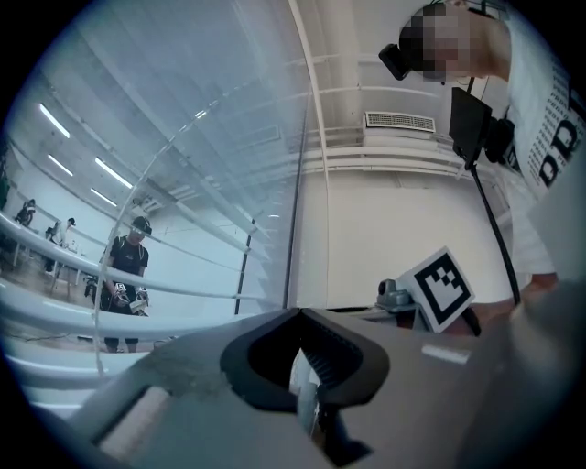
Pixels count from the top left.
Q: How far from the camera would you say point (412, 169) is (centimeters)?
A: Roughly 159.5 centimeters.
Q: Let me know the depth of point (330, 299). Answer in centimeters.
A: Roughly 141.2 centimeters.
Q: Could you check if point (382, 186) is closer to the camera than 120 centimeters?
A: No.
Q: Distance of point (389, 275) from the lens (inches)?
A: Roughly 54.9 inches.
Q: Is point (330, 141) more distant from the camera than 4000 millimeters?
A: No.
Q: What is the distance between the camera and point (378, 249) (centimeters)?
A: Roughly 152.3 centimeters.
